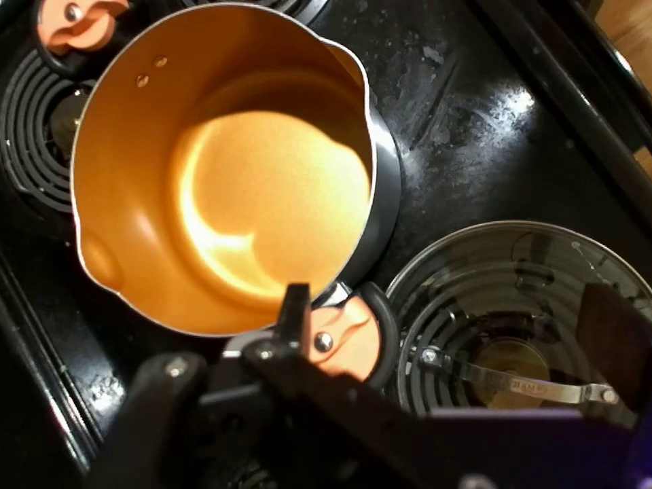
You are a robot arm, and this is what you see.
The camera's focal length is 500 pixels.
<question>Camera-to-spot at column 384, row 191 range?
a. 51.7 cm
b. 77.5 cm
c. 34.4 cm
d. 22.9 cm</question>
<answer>c.</answer>
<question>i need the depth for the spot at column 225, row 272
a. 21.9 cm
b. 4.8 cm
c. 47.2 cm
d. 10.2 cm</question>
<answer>c.</answer>
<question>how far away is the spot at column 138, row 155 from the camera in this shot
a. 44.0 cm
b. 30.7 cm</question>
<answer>a.</answer>
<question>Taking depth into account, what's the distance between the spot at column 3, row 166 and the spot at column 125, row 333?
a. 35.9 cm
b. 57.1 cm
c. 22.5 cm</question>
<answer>c.</answer>
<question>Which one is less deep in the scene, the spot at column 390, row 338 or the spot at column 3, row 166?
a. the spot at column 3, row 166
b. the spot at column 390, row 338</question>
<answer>b.</answer>
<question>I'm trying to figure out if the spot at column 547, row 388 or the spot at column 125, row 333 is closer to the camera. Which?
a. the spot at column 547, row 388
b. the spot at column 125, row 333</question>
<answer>a.</answer>
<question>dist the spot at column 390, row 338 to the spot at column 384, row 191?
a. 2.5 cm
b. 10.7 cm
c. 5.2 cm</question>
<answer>b.</answer>
